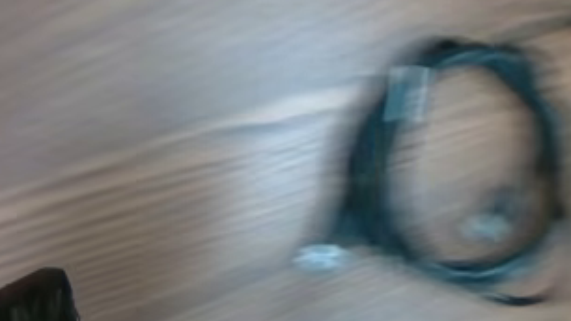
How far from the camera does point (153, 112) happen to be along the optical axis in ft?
1.019

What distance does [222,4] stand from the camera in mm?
314

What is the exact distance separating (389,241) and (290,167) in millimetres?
65

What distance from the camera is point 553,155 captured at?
1.074 feet

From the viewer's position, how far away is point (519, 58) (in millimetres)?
326

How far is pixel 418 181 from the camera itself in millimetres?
321

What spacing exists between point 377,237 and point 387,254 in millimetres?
10

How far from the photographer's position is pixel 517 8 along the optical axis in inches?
12.86

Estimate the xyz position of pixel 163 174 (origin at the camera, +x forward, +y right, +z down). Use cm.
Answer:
(31.1, -5.8, 0.6)

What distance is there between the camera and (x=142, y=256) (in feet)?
1.015

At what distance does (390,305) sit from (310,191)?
0.072m

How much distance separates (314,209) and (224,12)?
0.366ft

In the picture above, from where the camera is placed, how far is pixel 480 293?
1.058 feet

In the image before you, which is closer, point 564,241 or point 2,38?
point 2,38

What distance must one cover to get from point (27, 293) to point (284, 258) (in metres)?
0.228

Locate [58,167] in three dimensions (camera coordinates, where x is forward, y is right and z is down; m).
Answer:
(0.307, -0.105, 0.002)

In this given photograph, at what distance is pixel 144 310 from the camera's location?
0.309 metres

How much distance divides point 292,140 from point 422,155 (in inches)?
2.77

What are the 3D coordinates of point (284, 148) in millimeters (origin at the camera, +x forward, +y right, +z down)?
(315, 1, -7)

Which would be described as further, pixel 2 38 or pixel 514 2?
pixel 514 2
